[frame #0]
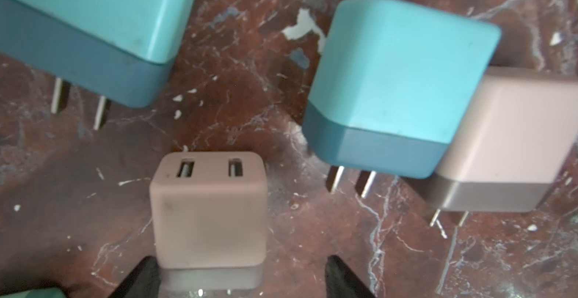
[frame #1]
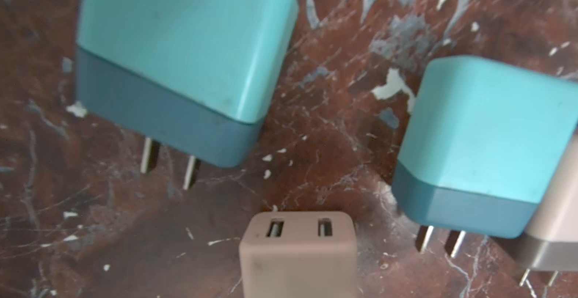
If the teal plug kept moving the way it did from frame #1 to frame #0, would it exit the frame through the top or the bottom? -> The top.
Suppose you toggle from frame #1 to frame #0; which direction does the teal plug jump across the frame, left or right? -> Left.
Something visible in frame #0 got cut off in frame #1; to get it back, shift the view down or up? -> Down.
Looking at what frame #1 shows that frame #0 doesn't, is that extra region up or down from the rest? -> Up.
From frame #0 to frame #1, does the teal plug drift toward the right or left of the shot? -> Right.
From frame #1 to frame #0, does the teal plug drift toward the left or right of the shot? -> Left.
